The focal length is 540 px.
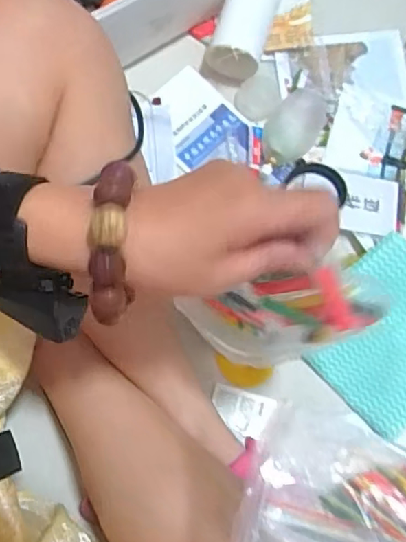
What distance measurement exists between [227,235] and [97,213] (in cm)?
6.6

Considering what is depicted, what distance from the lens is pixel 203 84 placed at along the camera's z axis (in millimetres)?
629

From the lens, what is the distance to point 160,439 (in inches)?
16.18

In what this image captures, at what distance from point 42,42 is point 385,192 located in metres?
0.404

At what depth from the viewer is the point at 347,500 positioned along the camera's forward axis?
297 mm

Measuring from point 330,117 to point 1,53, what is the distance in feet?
1.280

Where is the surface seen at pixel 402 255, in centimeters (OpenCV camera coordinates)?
(18.1, -1.2, 56.4)

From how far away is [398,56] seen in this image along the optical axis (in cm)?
67.8

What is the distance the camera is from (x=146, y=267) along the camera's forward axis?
0.925 feet

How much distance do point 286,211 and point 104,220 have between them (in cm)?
9.1

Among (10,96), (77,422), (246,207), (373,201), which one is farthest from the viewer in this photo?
(373,201)

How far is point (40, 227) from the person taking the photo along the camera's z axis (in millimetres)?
277

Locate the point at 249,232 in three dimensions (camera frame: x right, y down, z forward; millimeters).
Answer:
(20, -19, 282)

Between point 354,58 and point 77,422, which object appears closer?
point 77,422

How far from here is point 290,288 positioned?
0.333 metres

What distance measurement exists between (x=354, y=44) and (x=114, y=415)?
1.635ft

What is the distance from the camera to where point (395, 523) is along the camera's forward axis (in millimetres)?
290

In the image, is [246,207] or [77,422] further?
[77,422]

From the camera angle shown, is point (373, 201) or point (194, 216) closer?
point (194, 216)

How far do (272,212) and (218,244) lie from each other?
0.099ft

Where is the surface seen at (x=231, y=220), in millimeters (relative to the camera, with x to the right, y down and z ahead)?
(11, -24, 277)

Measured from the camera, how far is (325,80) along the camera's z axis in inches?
25.45

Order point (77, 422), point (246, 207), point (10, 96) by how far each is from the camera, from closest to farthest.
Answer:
point (246, 207), point (10, 96), point (77, 422)
